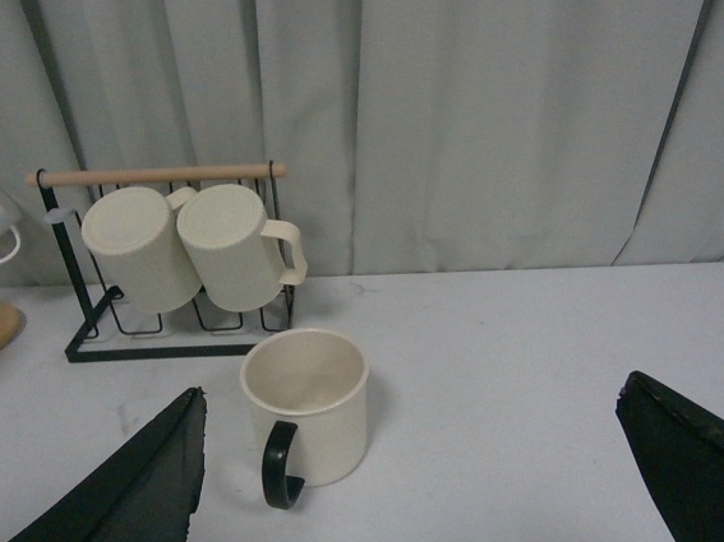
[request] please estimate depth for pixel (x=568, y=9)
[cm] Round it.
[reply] 47 cm
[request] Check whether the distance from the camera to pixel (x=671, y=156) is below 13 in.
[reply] no
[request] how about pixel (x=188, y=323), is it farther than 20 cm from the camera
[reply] yes
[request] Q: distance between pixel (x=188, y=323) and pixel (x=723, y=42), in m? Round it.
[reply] 0.60 m
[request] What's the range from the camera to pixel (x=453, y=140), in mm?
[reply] 527 mm
